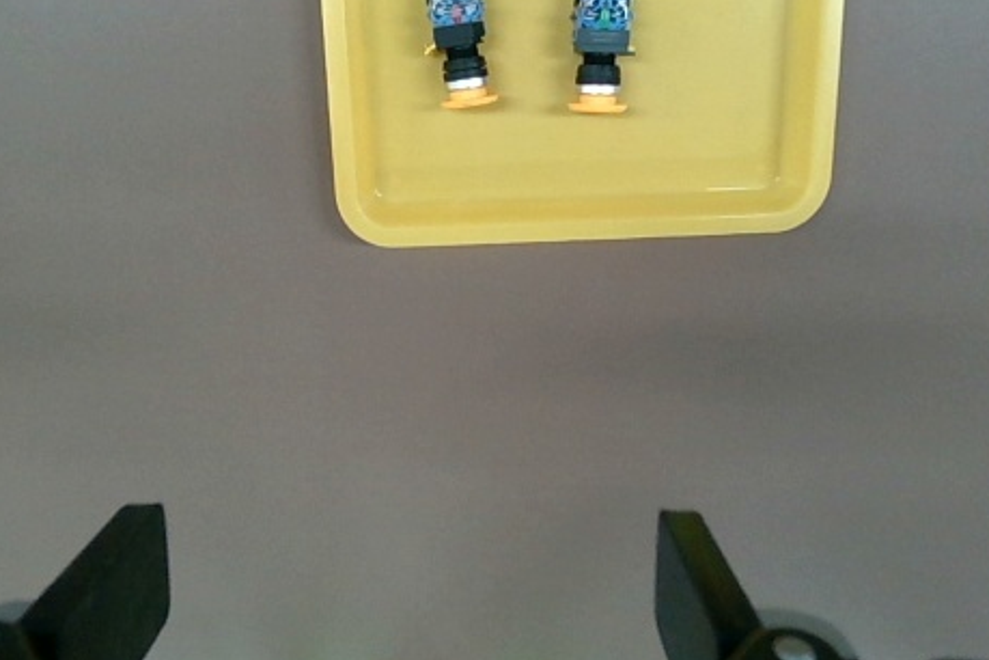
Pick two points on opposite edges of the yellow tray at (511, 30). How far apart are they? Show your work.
True size ≈ 33.3 cm
Opposite edges: (327, 35), (842, 22)
Apparent size = √((842 − 327)² + (35 − 22)²) = 515 px
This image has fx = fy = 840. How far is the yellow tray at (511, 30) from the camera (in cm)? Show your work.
Distance from the camera = focal length × true size / apparent size = 840 × 33.3 / 515 = 54.3 cm
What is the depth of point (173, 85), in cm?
55.8
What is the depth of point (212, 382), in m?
0.61
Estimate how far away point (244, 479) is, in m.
0.63
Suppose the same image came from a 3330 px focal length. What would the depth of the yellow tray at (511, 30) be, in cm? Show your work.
Distance from the camera = focal length × true size / apparent size = 3330 × 33.3 / 515 = 215.3 cm
